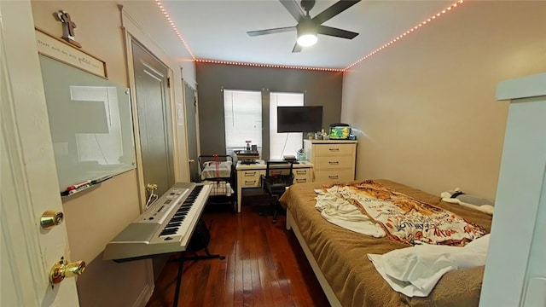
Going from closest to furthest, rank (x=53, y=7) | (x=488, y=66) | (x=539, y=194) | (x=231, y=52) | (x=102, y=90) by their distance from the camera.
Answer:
1. (x=539, y=194)
2. (x=53, y=7)
3. (x=102, y=90)
4. (x=488, y=66)
5. (x=231, y=52)

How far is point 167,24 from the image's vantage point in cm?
212

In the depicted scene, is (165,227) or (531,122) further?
(165,227)

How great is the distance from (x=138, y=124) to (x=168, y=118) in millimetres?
644

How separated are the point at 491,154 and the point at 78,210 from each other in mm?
2906

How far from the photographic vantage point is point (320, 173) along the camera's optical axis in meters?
3.49

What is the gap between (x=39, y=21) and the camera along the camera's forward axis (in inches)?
30.3

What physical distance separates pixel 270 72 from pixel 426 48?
94.2 inches

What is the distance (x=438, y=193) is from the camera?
2.17 m

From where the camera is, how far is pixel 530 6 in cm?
145

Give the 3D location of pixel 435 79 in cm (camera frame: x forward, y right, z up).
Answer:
(215, 177, 80)

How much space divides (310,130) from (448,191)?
2274 mm

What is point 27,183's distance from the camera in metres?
0.47

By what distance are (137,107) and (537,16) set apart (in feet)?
9.69

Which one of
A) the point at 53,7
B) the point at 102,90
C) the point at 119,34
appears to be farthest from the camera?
the point at 119,34

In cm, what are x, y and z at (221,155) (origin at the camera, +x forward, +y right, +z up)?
(371, -97, -4)

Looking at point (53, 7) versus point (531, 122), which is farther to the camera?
point (53, 7)

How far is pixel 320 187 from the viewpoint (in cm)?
238

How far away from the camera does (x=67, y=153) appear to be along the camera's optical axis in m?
0.86

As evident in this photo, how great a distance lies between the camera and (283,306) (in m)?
1.54

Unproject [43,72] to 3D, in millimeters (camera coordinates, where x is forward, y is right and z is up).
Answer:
(752, -869, 306)

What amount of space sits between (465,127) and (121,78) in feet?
9.50

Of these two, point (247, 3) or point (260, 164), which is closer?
point (247, 3)
